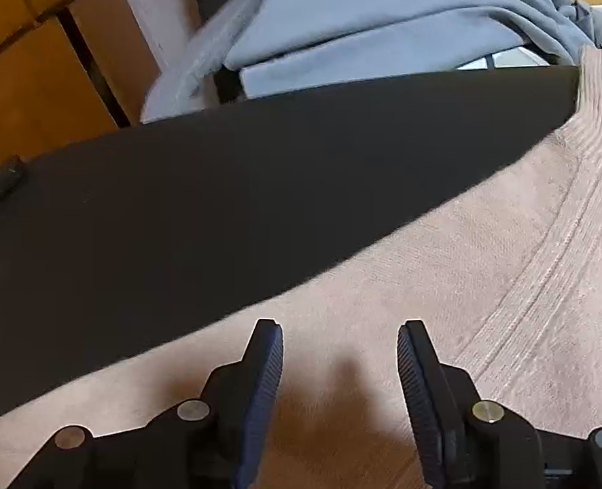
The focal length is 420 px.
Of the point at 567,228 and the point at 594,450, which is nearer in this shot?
the point at 594,450

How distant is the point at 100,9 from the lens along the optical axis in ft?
3.249

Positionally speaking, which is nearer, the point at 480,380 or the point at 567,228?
the point at 480,380

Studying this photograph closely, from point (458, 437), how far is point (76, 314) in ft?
0.986

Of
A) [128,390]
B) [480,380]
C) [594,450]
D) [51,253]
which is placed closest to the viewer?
[594,450]

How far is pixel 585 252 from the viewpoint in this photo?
0.176 metres

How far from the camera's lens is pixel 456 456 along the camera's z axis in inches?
2.78

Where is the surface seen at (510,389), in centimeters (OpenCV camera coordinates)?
(8.6, 6.2, 15.1)

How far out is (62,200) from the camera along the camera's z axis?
1.374ft

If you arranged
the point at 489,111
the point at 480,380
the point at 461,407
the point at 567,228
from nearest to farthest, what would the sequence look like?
the point at 461,407 < the point at 480,380 < the point at 567,228 < the point at 489,111

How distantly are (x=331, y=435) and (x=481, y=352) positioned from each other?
0.075 m

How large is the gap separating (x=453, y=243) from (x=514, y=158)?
101 millimetres

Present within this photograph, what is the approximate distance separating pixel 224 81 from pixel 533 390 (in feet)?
2.109

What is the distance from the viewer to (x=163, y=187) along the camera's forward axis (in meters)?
0.362

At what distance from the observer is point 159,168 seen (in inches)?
15.18

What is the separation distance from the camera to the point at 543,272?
0.179m

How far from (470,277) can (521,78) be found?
23.1cm

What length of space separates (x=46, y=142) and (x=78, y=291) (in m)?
0.756

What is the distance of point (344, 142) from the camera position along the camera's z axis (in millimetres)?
321

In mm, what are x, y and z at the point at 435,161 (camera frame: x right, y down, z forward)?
(93, -57, 276)

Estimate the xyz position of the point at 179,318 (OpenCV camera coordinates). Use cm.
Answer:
(-7.8, 4.8, 25.7)

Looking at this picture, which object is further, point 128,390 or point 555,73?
point 555,73

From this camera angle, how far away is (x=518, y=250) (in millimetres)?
191
